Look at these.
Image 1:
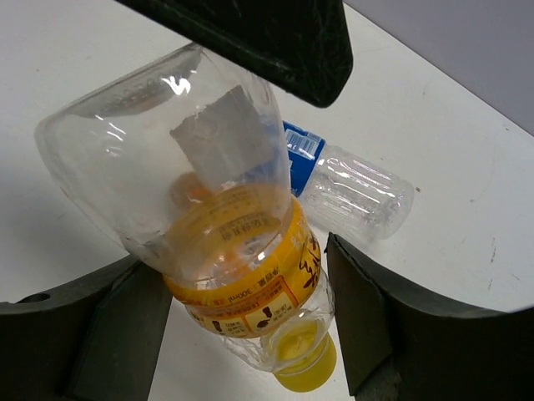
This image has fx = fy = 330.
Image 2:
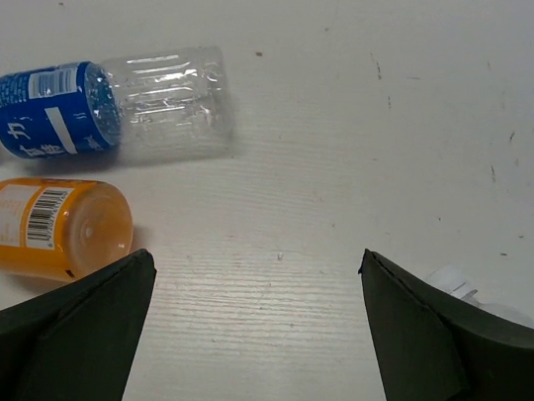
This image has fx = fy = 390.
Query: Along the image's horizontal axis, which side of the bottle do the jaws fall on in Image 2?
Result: Right.
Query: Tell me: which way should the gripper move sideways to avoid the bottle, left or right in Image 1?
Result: Left.
